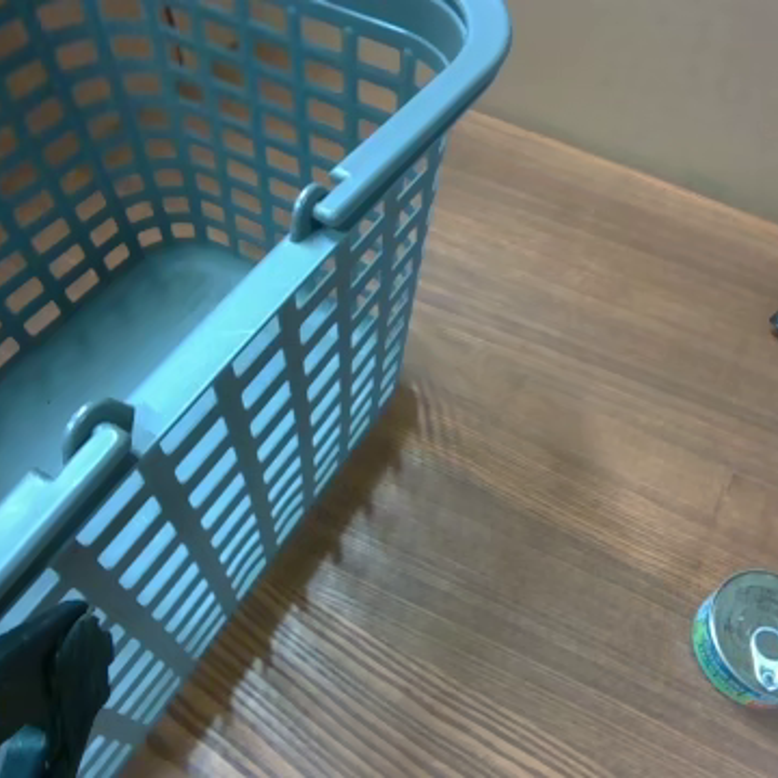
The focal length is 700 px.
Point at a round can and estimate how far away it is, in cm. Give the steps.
Pixel: (750, 627)
Endpoints: (742, 703), (761, 571)
Apparent span = √((761 - 742)² + (703 - 571)²) = 133 px
Real span ≈ 7.7 cm
Depth = focal length × real span / apparent span = 700 × 7.7 / 133 = 40.5 cm
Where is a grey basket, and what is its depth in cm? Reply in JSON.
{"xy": [102, 186], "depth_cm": 47.3}
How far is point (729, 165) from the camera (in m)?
0.65
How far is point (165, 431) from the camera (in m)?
0.18
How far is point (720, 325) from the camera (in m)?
0.58
